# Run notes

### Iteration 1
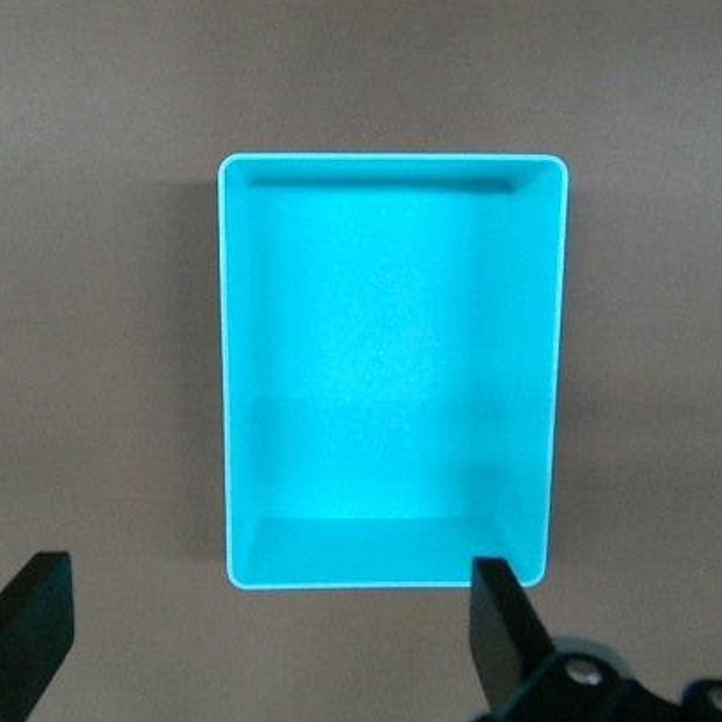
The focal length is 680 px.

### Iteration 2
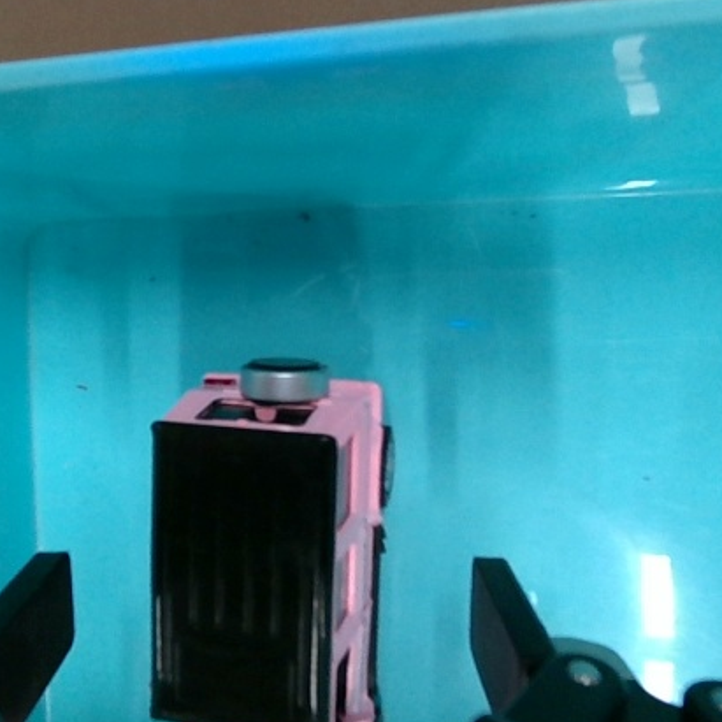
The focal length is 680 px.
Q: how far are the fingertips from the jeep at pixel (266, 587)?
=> 1.9 centimetres
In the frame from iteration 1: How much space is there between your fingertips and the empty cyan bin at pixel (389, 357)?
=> 42.2 centimetres
